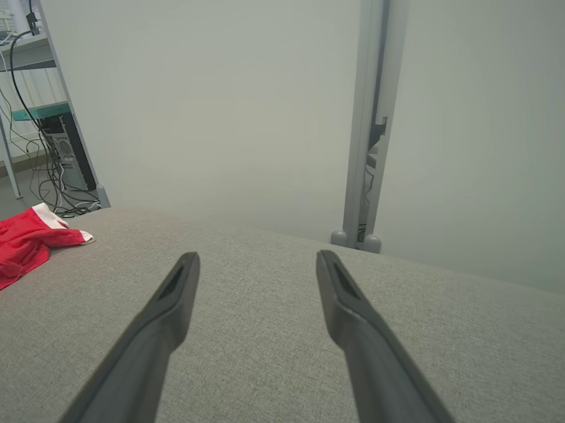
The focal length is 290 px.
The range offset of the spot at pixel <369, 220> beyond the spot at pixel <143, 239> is 25.3 cm.
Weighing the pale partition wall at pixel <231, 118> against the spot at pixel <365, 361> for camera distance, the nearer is the spot at pixel <365, 361>.
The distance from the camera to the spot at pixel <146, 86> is 81.1 cm.
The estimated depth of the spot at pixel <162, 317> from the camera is 7.1 cm.
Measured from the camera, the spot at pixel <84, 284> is 33.8 cm away.
